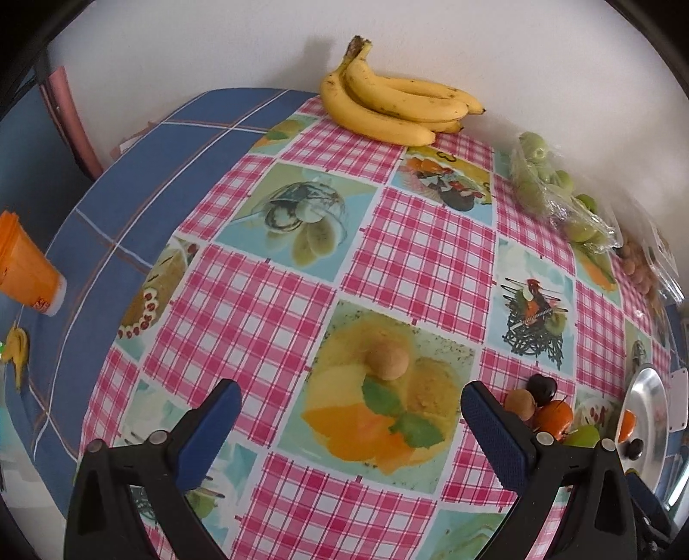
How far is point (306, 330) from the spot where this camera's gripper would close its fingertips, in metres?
0.07

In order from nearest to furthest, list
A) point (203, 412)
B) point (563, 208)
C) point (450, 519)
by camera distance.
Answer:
point (203, 412), point (450, 519), point (563, 208)

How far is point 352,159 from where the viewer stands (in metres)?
0.26

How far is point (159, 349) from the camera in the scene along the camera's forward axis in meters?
0.17

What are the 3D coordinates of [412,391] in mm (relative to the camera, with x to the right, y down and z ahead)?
(44, 62, 175)

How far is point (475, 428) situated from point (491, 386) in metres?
0.11

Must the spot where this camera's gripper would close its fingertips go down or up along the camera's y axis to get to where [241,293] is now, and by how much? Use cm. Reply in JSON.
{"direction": "up", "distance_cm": 4.3}

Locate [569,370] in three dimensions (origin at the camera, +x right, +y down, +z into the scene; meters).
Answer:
(0.216, 0.066, 0.187)

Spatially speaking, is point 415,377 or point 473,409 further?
point 415,377

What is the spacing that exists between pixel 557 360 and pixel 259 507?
27.9 cm

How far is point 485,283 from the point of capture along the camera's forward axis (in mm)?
214

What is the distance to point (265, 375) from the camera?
0.17m

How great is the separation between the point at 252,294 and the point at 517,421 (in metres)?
0.19

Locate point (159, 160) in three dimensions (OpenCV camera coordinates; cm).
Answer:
(-27.0, -20.4, 26.2)

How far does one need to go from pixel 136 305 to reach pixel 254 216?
0.454ft

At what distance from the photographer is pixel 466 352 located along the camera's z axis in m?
0.19

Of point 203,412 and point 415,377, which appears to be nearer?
point 203,412

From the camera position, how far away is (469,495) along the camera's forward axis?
0.471 ft

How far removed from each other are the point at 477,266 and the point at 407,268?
0.07m

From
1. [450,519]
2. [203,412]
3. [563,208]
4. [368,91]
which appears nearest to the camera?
[203,412]

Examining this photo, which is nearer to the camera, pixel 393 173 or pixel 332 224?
pixel 332 224

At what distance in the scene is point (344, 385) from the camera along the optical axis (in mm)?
174

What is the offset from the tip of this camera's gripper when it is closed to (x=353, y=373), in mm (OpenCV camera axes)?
(3, 13, 47)

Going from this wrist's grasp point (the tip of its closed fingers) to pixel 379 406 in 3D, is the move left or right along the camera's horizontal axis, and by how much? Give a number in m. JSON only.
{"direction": "right", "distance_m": 0.021}

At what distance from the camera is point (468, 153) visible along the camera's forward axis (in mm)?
302

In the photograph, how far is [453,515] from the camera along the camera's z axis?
137mm

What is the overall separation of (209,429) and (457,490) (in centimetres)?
17.2
